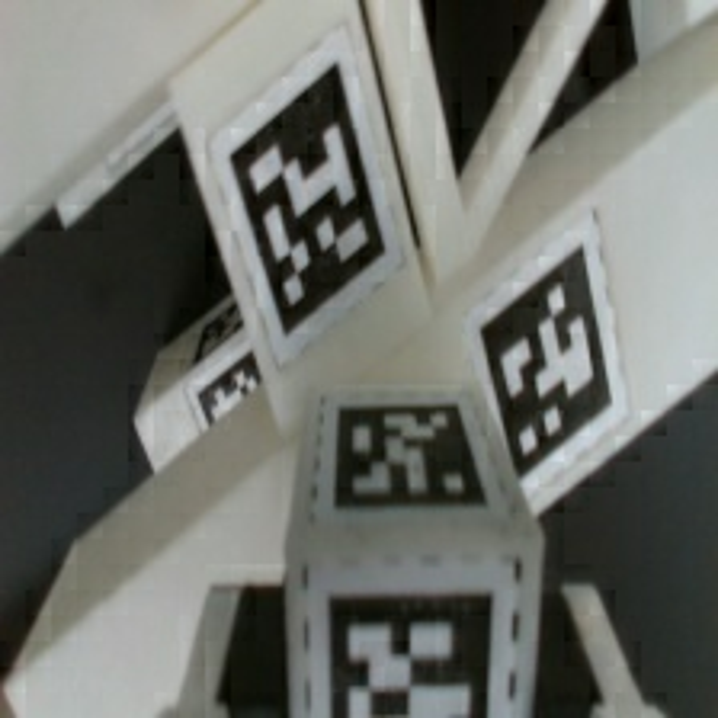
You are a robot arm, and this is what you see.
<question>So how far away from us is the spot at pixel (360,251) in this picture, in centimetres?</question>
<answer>10.2</answer>
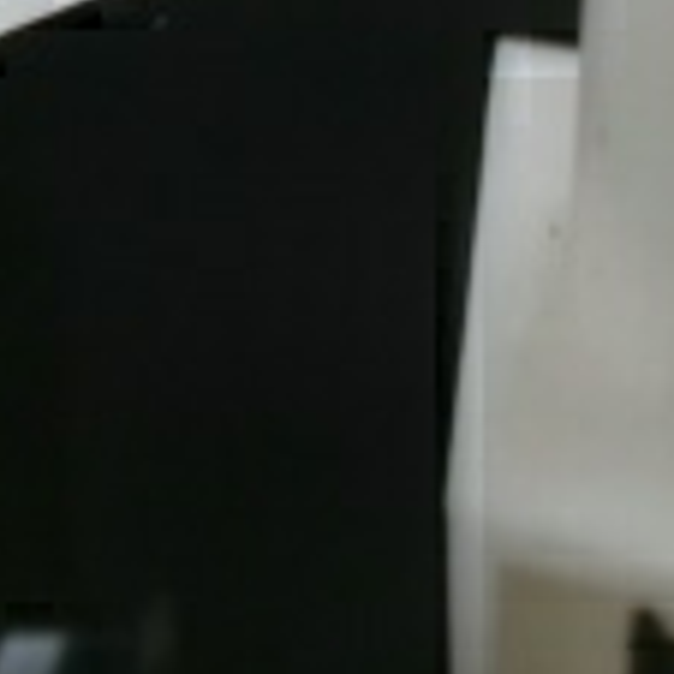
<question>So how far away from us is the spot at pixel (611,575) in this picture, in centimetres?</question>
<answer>7.5</answer>
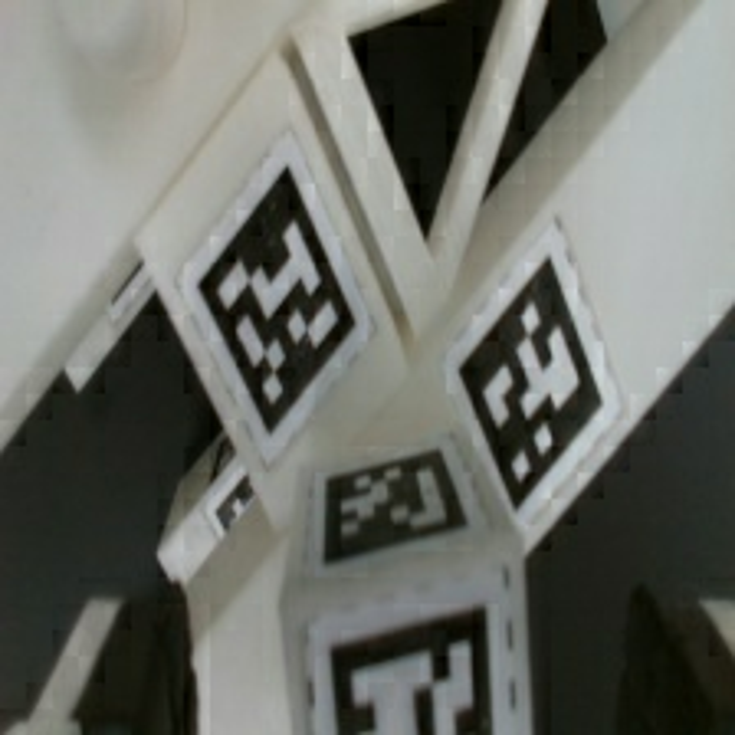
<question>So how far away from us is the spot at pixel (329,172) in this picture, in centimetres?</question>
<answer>10.0</answer>
